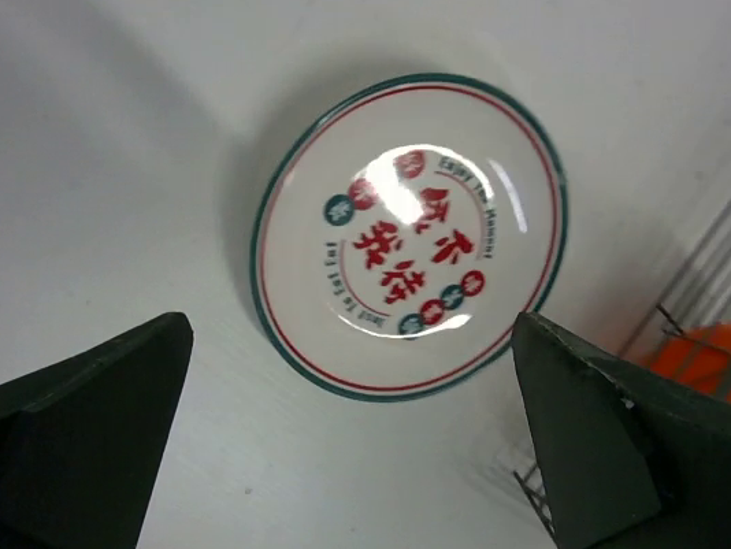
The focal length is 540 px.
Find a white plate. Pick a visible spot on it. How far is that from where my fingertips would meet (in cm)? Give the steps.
Where the fingertips would meet: pixel (348, 325), depth ≈ 14.9 cm
White plate: pixel (409, 230), depth ≈ 32.0 cm
Ahead = object depth - fingertip depth = 32.0 - 14.9 = 17.1 cm
Right of the fingertips ≈ 3.0 cm
Down from the fingertips ≈ -3.7 cm
Total distance = √(ahead² + right² + down²) = √(17.1² + 3.0² + (-3.7)²) = 17.8 cm
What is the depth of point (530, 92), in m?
0.34
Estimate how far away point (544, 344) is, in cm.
12.4
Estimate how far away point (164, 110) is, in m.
0.27
